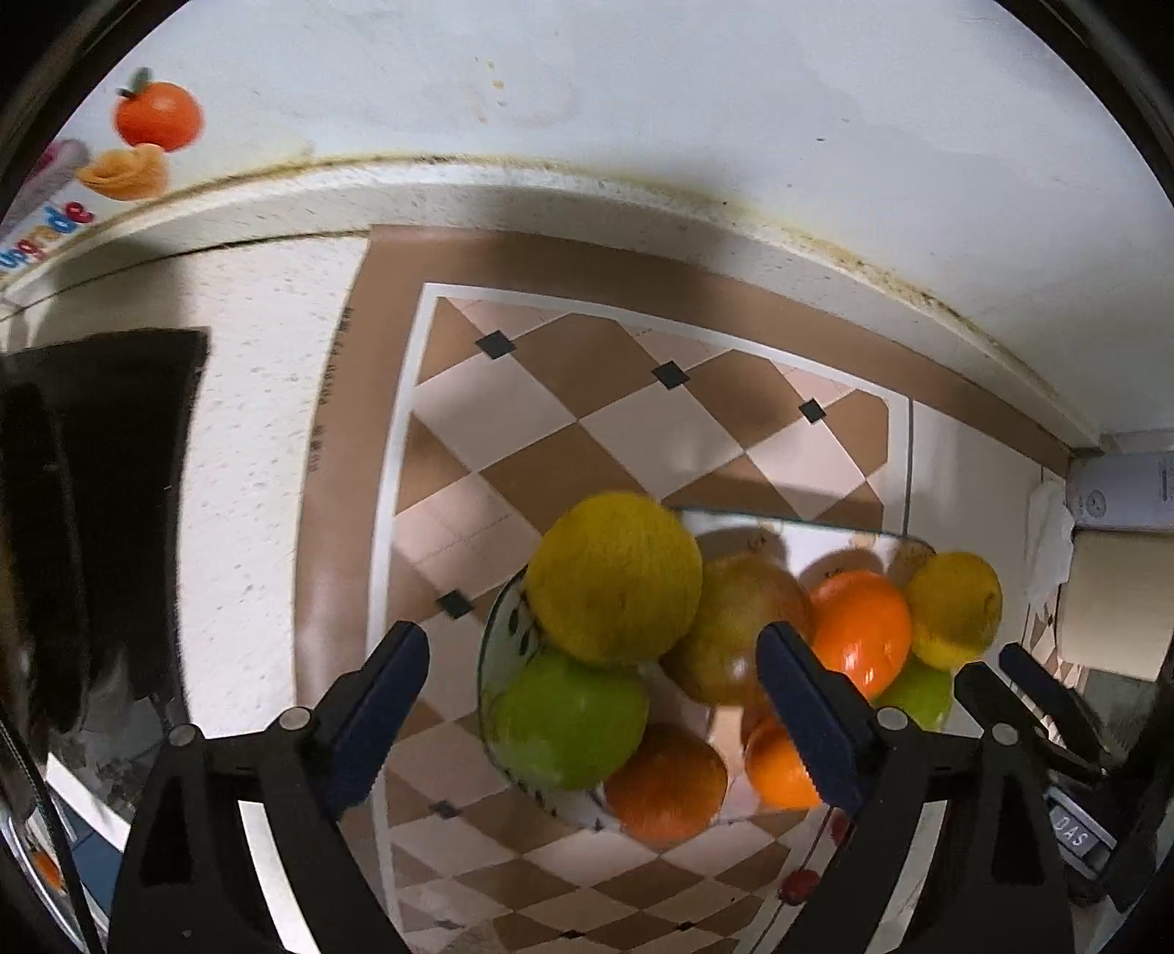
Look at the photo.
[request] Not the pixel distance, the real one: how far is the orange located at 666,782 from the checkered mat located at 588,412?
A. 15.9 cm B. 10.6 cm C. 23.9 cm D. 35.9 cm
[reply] A. 15.9 cm
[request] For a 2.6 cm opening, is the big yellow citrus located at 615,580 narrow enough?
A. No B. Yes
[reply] A. No
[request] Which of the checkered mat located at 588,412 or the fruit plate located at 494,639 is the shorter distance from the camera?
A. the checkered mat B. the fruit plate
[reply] B. the fruit plate
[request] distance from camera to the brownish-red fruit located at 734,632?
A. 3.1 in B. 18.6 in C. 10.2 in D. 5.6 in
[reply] D. 5.6 in
